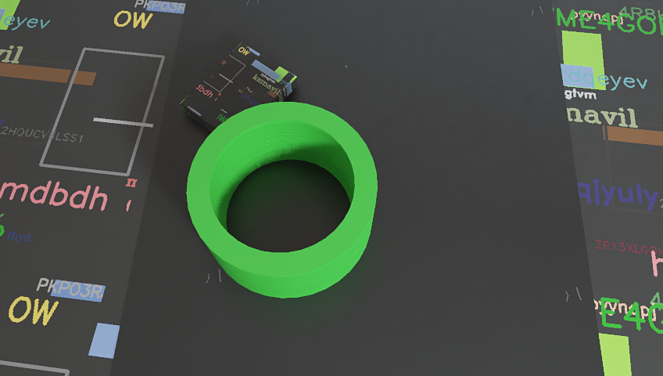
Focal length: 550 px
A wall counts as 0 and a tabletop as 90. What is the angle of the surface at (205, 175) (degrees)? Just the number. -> 90
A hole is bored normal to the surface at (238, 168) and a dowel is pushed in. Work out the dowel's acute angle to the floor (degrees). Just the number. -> 0
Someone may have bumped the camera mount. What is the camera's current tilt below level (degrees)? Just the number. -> 66
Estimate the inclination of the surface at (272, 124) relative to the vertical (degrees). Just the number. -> 1
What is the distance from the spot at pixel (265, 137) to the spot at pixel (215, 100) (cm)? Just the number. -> 6
